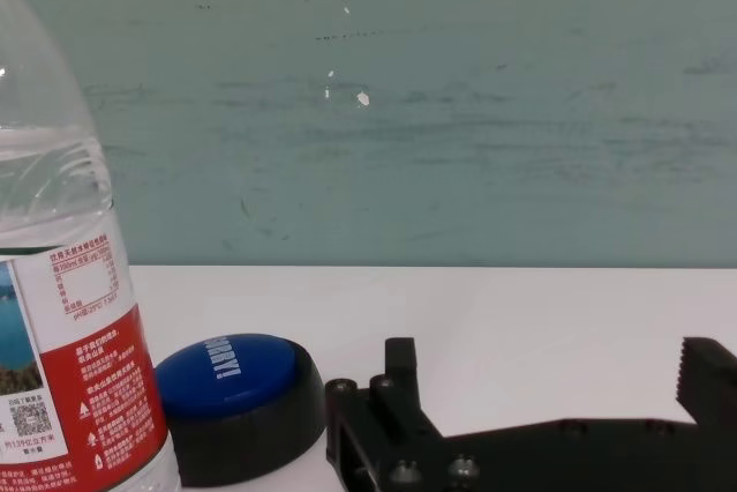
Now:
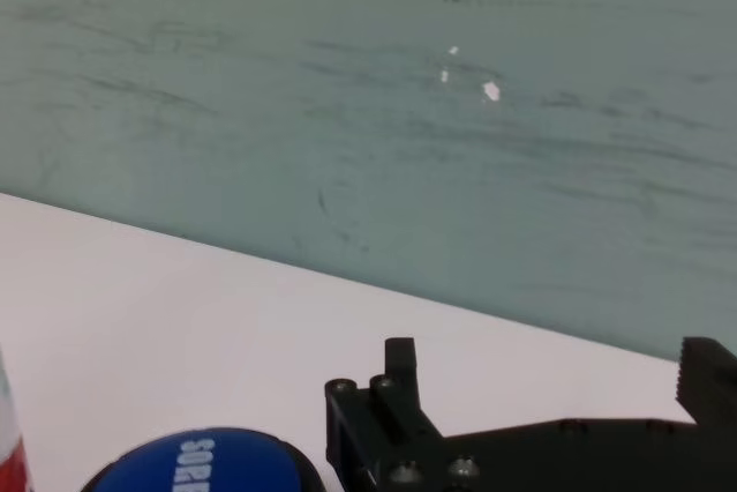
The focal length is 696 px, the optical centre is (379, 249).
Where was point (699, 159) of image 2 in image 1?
[510, 122]
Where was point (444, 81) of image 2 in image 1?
[327, 97]
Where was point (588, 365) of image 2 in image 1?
[466, 281]
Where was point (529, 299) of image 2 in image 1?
[417, 249]
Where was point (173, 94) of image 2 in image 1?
[104, 143]
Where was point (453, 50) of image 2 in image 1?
[331, 73]
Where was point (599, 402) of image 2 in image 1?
[477, 298]
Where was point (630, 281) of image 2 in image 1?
[483, 218]
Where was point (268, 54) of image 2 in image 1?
[184, 99]
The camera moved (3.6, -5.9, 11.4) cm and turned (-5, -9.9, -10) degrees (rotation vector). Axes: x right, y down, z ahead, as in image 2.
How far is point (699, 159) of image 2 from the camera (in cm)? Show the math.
In image 1: (510, 122)
Lens distortion: small
Without the rotation = (510, 122) rotated by (5, 9.9, 10) degrees = (671, 87)
Shift in y = 87 - 159 = -72 px
Pixels from centre = 87 - 249 = -162 px
Depth = (focal length * move down - pixels from centre * move ahead) / shift = (696 * (-5.9) - (-162) * 11.4) / (-72) = (-4106.4 - (-1846.8)) / (-72) = -2259.6 / (-72) = 31.4 cm
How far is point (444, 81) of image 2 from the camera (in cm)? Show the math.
In image 1: (327, 97)
Lens distortion: small
Without the rotation = (327, 97) rotated by (5, 9.9, 10) degrees = (481, 35)
Shift in y = 35 - 81 = -46 px
Pixels from centre = 35 - 249 = -214 px
Depth = (focal length * move down - pixels from centre * move ahead) / shift = (696 * (-5.9) - (-214) * 11.4) / (-46) = (-4106.4 - (-2439.6)) / (-46) = -1666.8 / (-46) = 36.2 cm
